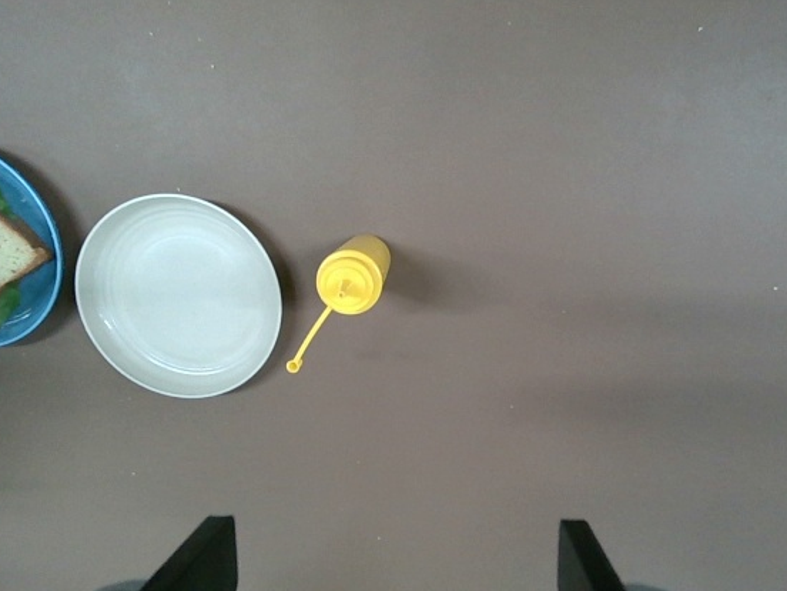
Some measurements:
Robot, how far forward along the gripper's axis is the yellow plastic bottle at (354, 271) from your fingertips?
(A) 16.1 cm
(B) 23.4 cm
B
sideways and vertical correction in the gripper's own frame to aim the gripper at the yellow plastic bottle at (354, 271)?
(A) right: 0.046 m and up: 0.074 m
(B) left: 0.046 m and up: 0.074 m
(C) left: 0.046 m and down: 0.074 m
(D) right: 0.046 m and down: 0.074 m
B
